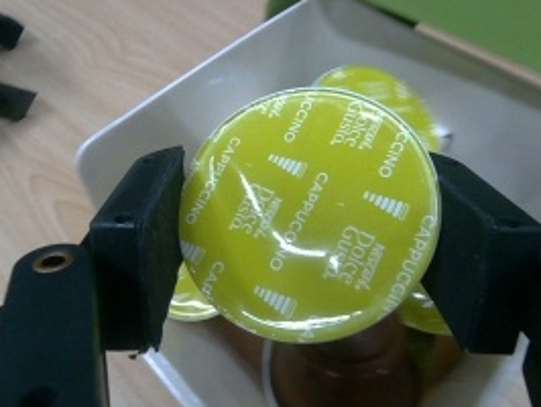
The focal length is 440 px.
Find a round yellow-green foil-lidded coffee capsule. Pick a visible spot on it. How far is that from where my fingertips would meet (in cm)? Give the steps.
Where the fingertips would meet: at (284, 188), depth ≈ 11.2 cm
Round yellow-green foil-lidded coffee capsule: at (308, 218), depth ≈ 8.3 cm
Ahead = object depth − fingertip depth = 8.3 − 11.2 = -2.9 cm
Right of the fingertips ≈ 0.2 cm
Down from the fingertips ≈ 0.4 cm
Total distance = √(ahead² + right² + down²) = √((-2.9)² + 0.2² + 0.4²) = 2.9 cm
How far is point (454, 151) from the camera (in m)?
0.20
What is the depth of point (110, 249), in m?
0.07
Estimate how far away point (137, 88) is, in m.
0.33
